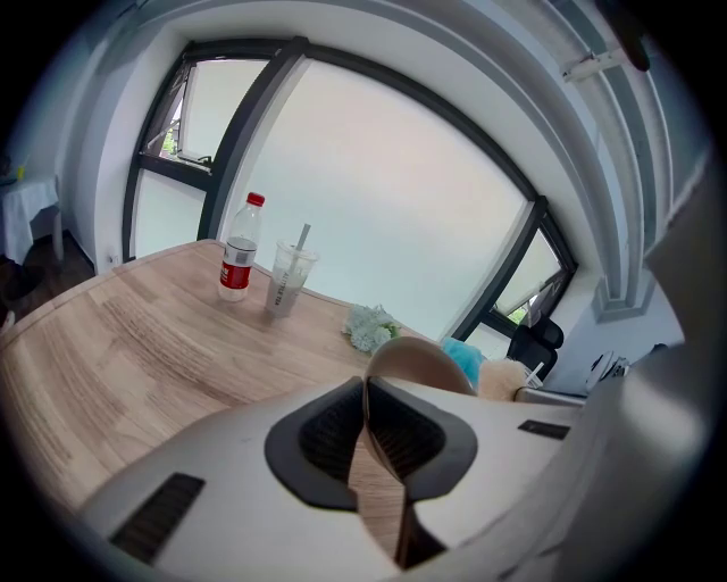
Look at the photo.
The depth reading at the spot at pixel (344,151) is 664 mm.
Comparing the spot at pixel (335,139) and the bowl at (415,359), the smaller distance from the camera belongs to the bowl at (415,359).
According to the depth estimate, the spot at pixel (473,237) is 875 mm from the camera.
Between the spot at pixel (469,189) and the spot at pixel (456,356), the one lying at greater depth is the spot at pixel (469,189).
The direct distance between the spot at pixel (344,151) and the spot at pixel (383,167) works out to 194 mm.
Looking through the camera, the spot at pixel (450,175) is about 736 mm away.
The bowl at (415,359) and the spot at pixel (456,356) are 474 mm apart.
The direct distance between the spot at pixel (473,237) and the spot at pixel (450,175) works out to 371 mm.
